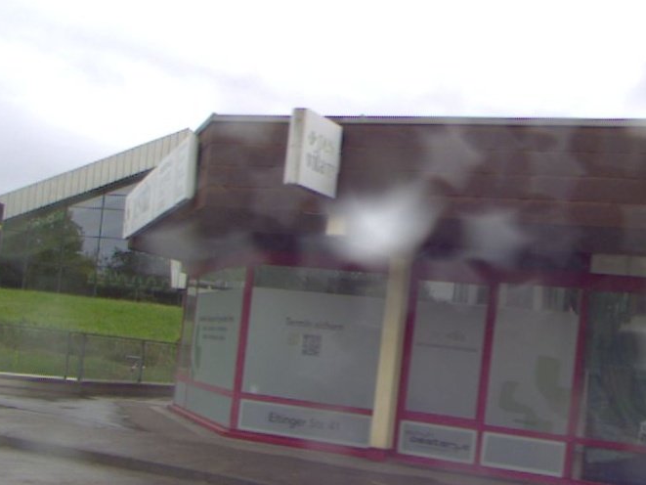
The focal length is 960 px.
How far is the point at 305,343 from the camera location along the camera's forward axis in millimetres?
13836

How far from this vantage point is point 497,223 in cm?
1074

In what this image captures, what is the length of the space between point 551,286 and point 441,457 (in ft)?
8.69

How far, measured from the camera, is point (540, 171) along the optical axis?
34.0 feet

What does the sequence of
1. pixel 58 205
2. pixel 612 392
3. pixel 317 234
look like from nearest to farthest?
pixel 612 392 < pixel 317 234 < pixel 58 205

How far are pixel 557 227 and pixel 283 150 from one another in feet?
11.2

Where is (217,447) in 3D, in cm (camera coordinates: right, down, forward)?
(-135, 253, 1238)

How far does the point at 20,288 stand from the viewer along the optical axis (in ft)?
234

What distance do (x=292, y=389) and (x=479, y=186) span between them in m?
4.66

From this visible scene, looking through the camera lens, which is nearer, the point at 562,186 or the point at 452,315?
the point at 562,186

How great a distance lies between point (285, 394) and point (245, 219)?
259cm

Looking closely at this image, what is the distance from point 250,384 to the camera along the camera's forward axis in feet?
46.8

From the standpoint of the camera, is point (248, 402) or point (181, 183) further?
point (248, 402)

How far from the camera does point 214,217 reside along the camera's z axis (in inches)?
524

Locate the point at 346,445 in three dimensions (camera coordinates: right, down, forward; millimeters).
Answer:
(330, 2735, 13373)

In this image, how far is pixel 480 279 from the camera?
505 inches

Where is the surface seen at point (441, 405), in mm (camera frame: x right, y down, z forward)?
(1596, 2106, 12854)

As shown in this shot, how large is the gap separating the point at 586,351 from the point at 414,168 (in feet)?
11.3

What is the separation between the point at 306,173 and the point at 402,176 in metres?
1.14

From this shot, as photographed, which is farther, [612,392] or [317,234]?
[317,234]

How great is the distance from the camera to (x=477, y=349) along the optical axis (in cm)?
1271

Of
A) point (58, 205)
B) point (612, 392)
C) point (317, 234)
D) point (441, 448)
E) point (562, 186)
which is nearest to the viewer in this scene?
point (562, 186)

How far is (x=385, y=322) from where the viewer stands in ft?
43.0
